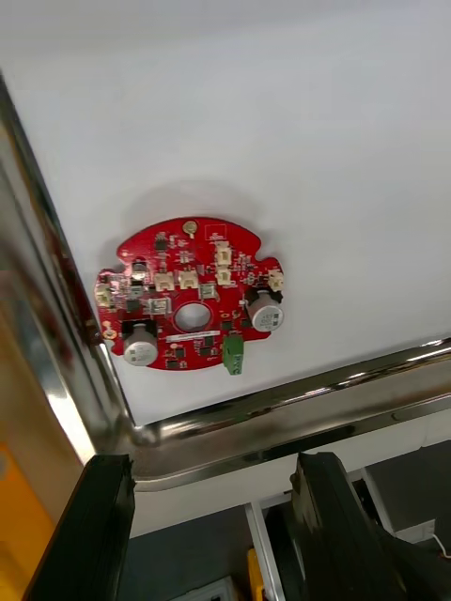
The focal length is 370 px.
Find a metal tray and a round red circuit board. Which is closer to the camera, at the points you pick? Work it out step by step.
Metal tray: pixel (282, 394), depth ≈ 23.0 cm
Round red circuit board: pixel (189, 297), depth ≈ 18.3 cm
Comparison: 18.3 < 23.0
Closer to the camera: round red circuit board
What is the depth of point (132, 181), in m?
0.166
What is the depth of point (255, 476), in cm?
25.9
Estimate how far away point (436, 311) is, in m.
0.231
